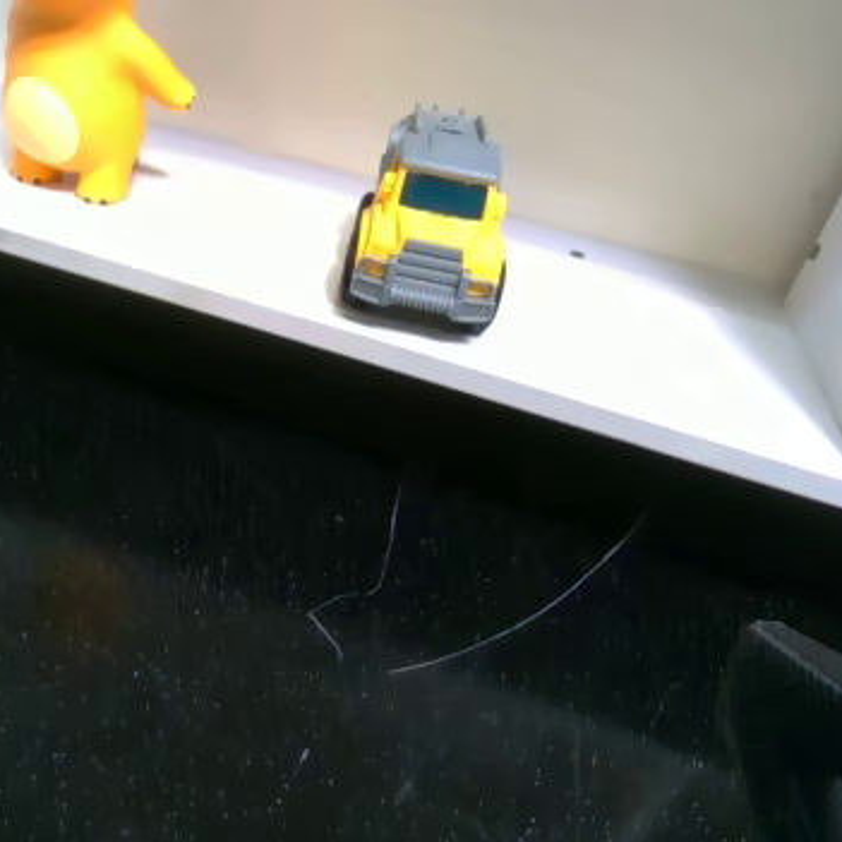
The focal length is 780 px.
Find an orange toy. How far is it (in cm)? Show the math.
Position in the image: (80, 92)
Endpoints: (3, 103), (193, 103)
Apparent size = 193 − 3 = 190 px
Physical size ≈ 8.6 cm
Depth = focal length × physical size ÷ apparent size = 780 × 8.6 ÷ 190 = 35.3 cm
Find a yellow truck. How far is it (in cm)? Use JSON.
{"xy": [430, 221], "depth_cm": 29.1}
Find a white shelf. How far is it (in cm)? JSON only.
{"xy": [636, 397], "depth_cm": 30.1}
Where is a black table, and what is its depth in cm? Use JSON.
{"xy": [37, 528], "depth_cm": 32.0}
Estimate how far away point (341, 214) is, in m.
0.412
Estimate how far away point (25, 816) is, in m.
0.225
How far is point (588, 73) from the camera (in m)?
0.406
